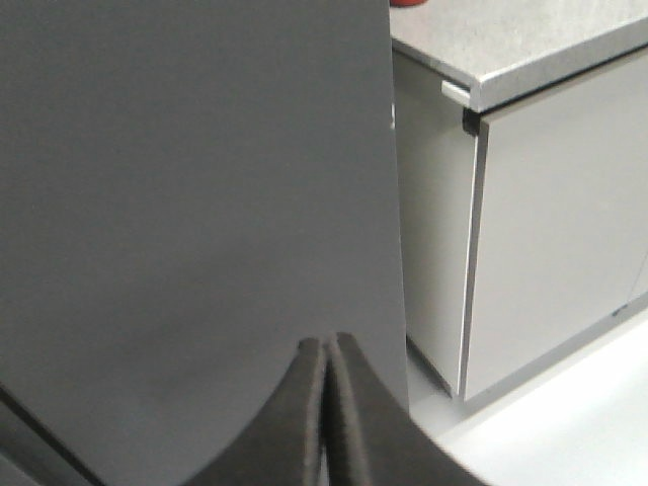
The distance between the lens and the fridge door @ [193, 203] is 36 centimeters.
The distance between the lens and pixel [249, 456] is 7 centimeters.
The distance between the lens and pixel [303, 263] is 46 centimeters.
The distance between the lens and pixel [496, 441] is 107 centimeters.
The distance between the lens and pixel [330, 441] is 10 centimeters.
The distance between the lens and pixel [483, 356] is 105 centimeters.
